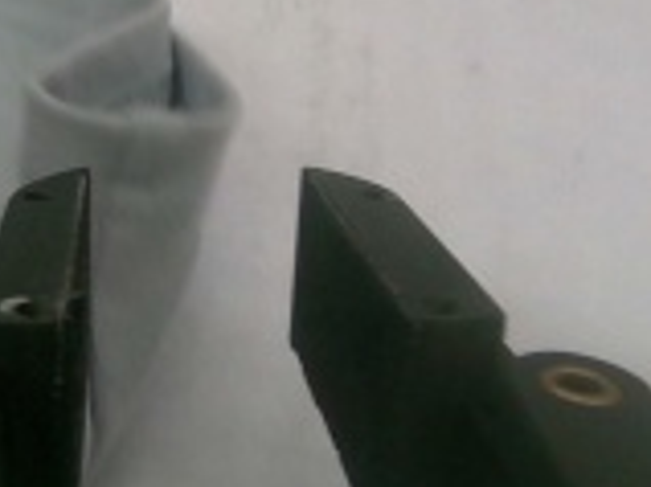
Q: From where the camera sits, does pixel 513,296 lie nearer than pixel 300,71? Write 1 for yes and 0 for no.
A: 1
Q: what's the real distance pixel 485,337 to pixel 300,71
A: roughly 11.4 centimetres
Q: Which one is closer up, pixel 485,337 or pixel 530,280?
A: pixel 485,337
Q: How much distance separates the camera from pixel 567,468?
A: roughly 6.7 centimetres
Q: Where along the depth axis is pixel 567,329, counting from the camera?
A: roughly 14.8 centimetres
